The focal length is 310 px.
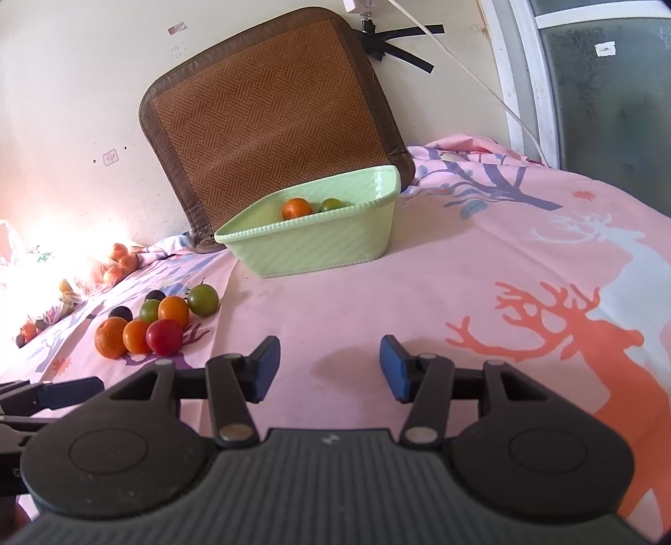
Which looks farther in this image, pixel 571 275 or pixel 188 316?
pixel 188 316

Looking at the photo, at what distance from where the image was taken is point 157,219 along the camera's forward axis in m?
0.509

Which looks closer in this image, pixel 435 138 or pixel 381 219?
pixel 381 219

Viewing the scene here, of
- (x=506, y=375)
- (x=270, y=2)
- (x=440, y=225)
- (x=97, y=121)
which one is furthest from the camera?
(x=97, y=121)

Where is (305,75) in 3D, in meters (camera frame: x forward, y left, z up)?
(0.421, 0.034, 0.302)

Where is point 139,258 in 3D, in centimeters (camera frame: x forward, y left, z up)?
(50.6, 34.8, 1.9)

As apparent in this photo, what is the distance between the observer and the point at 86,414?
0.049 m

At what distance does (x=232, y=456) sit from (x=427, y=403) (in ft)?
0.150

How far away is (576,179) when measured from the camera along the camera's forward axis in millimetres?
291

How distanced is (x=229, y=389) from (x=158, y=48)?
1.866ft

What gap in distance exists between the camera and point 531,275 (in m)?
0.177

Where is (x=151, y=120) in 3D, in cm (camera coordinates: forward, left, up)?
(42.0, 29.4, 24.7)

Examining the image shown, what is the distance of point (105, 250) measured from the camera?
1.630 feet

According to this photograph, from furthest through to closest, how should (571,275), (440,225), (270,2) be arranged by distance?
(270,2), (440,225), (571,275)

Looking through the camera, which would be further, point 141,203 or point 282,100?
point 141,203

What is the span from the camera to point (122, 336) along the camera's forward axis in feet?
0.720

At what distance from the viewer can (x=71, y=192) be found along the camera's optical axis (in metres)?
0.452

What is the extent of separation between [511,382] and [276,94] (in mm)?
488

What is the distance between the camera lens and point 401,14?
398mm

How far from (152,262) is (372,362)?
0.487m

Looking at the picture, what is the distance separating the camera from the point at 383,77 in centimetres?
44.9

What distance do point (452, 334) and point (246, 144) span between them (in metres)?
0.428

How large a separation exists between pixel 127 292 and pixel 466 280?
16.81 inches
